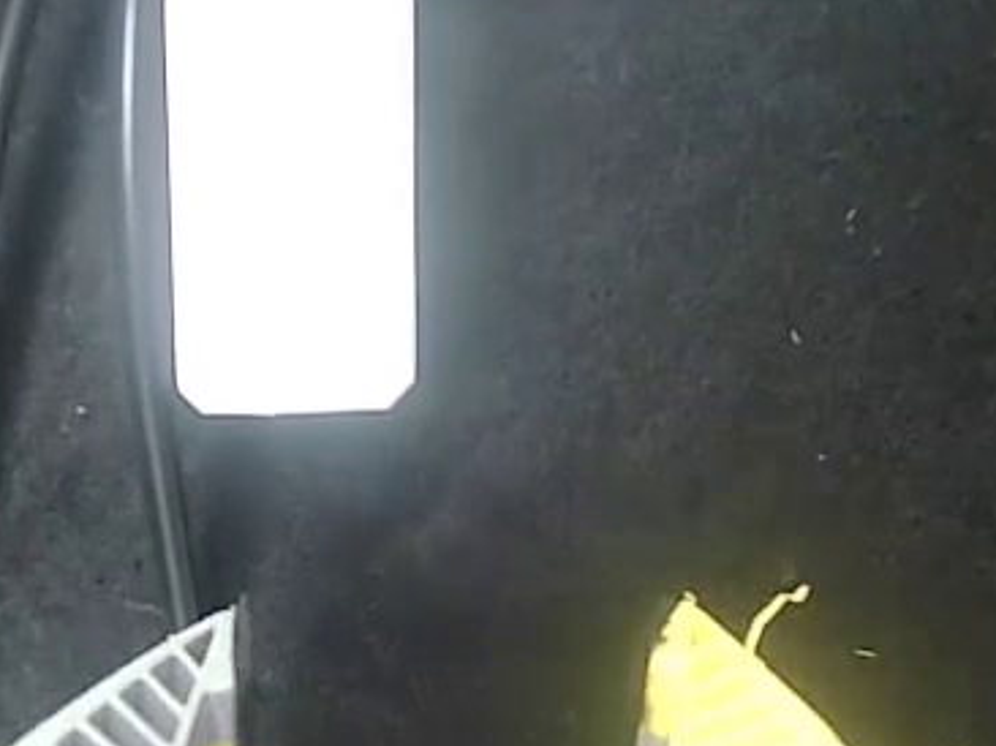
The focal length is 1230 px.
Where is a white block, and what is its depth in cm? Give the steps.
Location: (289, 126)
Opposite edges: (167, 129), (412, 123)
Size in the image = sqrt((412 - 167)**2 + (129 - 123)**2) = 245 px
True size ~ 2.1 cm
Distance = focal length * true size / size in the image = 1230 * 2.1 / 245 = 10.5 cm
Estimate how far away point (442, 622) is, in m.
0.140
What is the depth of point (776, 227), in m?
0.135
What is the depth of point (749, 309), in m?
0.136
